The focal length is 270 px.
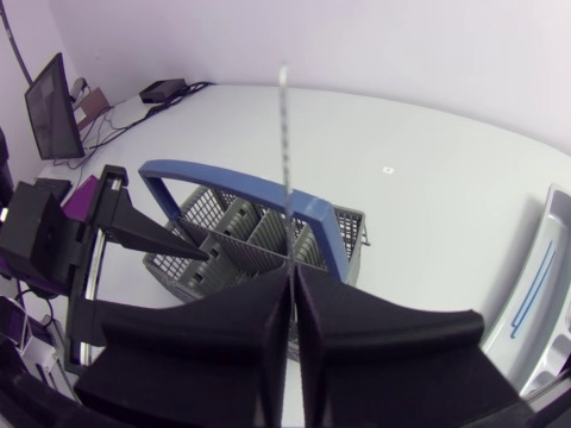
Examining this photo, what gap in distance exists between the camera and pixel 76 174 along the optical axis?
78.9 centimetres

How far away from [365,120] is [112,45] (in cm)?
154.8

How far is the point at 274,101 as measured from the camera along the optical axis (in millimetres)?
726

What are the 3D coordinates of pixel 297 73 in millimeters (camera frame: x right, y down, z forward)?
(34, -421, 731)

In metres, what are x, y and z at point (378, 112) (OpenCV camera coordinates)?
(0.222, -0.242, 0.587)

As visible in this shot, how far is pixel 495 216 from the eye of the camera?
1.128 ft

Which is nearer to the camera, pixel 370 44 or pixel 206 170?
pixel 206 170

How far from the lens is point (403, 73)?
55.4cm

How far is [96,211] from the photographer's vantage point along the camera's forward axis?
16.6cm

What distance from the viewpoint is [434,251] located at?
34.2 cm

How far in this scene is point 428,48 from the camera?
0.47 m

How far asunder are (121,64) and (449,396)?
181.3cm

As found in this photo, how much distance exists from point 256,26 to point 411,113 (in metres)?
0.52

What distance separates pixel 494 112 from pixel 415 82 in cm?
21.5

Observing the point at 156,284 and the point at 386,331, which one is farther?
the point at 156,284

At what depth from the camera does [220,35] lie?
752 mm

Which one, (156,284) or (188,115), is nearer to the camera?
(156,284)

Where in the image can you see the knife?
(286, 155)
